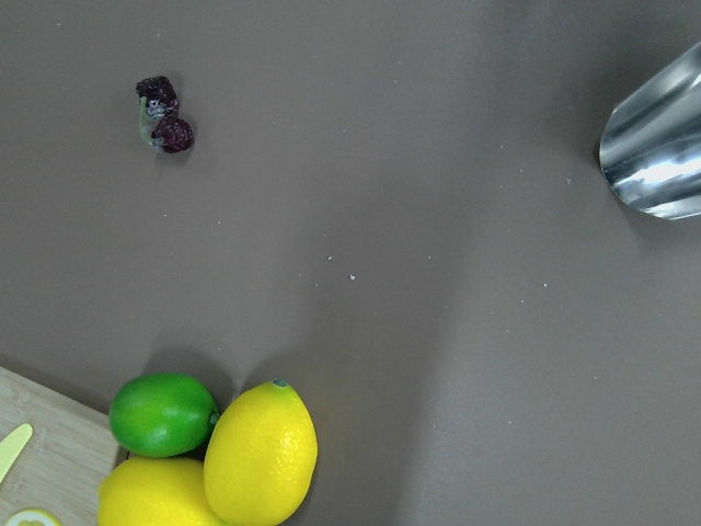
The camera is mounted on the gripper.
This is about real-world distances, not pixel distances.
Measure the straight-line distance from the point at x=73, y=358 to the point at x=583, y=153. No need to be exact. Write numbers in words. three hundred seventy-seven millimetres
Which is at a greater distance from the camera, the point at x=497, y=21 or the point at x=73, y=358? the point at x=73, y=358
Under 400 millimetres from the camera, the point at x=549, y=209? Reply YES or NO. YES
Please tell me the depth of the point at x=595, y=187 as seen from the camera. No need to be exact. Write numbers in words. two hundred ninety-five millimetres
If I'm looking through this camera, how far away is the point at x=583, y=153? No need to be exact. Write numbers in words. two hundred ninety-five millimetres
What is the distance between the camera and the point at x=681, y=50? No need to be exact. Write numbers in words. two hundred eighty-two millimetres
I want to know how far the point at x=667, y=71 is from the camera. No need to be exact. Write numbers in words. two hundred seventy-two millimetres
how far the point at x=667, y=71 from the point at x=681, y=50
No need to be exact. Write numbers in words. twenty-four millimetres
